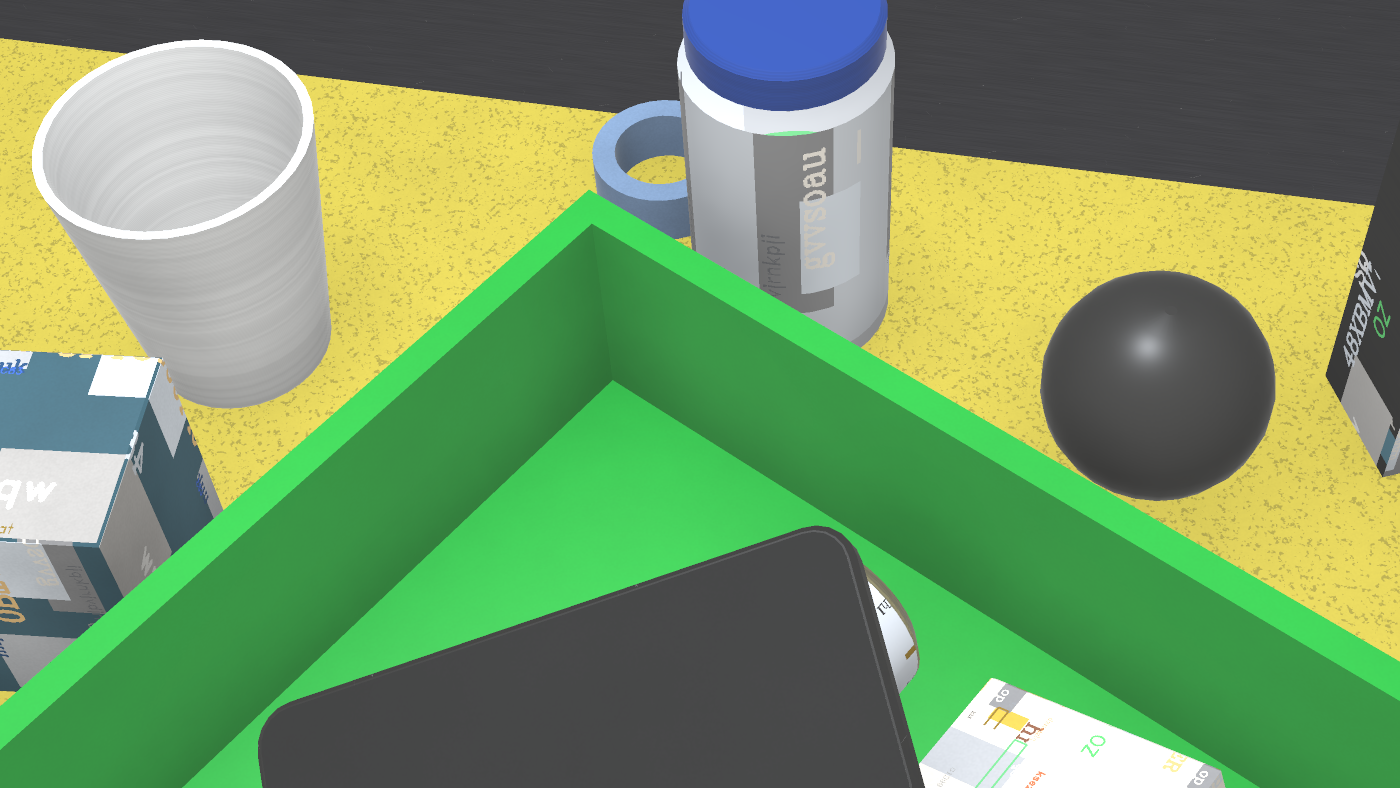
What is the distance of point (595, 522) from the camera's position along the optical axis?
627mm

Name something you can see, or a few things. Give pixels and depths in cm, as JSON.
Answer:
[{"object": "ball", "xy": [1158, 385], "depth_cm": 57.7}, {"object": "cup", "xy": [188, 169], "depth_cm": 66.3}]

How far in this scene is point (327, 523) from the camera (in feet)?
1.87

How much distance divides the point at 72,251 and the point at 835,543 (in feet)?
1.14

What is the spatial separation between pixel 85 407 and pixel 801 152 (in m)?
0.21

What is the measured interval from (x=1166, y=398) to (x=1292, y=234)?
0.458 ft

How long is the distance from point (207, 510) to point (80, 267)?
13.3 cm

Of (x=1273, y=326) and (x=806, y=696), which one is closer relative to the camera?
(x=806, y=696)

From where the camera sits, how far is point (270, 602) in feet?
1.86

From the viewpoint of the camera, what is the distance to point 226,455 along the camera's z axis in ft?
2.14

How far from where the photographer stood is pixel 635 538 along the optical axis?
62.2 cm

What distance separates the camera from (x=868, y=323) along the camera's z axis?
2.145ft

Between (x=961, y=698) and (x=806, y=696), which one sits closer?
(x=806, y=696)

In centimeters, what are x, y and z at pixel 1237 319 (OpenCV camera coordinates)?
(15.1, -2.1, 58.8)

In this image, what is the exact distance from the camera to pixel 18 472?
0.55 meters

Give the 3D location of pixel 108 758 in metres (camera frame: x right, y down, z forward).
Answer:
(-0.153, 0.094, 0.544)

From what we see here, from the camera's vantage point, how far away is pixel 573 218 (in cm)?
60.5

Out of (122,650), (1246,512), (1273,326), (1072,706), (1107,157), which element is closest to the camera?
(122,650)
